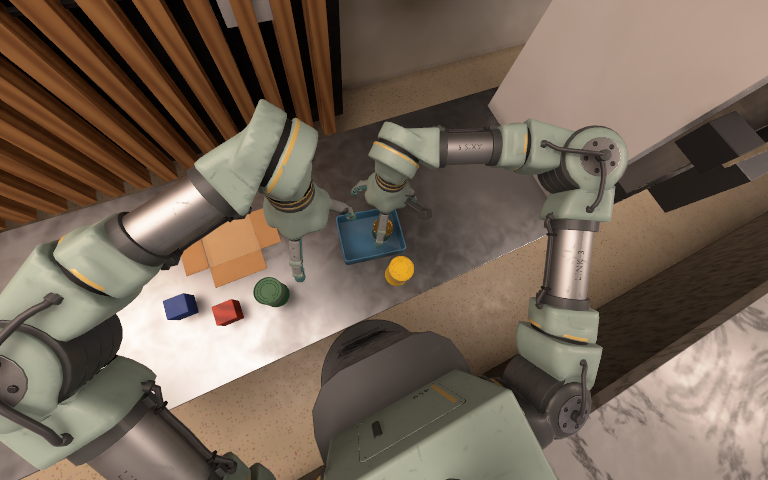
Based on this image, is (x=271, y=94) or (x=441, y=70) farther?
(x=441, y=70)

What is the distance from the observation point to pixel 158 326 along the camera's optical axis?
707 millimetres

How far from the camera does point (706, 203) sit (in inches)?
88.78

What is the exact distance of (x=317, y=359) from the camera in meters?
1.585

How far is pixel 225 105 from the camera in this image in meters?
1.455

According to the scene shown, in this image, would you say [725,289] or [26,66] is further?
[725,289]

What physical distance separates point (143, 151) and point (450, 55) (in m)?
2.288

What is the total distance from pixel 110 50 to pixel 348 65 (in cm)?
134.6

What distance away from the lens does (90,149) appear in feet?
3.926

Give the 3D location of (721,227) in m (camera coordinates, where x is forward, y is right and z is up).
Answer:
(2.198, 2.682, 0.099)

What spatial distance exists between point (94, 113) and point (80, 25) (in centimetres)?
30.4

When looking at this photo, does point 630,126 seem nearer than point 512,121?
Yes

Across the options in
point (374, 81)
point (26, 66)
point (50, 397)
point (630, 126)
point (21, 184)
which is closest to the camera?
point (50, 397)

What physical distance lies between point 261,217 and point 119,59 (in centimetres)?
97.2

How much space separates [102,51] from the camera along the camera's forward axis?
3.194 feet

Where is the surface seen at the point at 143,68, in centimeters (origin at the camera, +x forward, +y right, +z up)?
(100.8, -87.6, 62.5)

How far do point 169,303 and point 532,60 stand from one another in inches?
47.25

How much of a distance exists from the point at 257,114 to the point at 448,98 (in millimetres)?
2399

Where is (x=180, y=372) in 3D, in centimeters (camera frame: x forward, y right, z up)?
(68.2, -50.2, -32.7)

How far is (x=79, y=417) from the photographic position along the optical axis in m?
0.234

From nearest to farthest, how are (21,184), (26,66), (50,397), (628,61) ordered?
(50,397) < (628,61) < (26,66) < (21,184)

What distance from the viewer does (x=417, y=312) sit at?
1.729 metres

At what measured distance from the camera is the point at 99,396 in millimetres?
247
